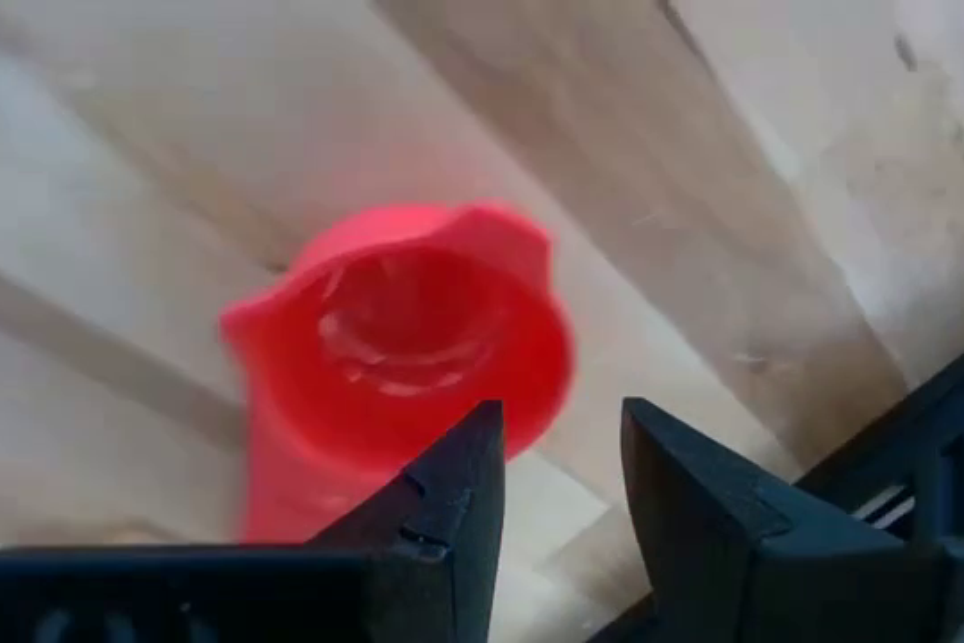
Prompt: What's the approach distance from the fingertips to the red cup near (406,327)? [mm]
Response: 28 millimetres

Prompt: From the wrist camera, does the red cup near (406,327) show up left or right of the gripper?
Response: left

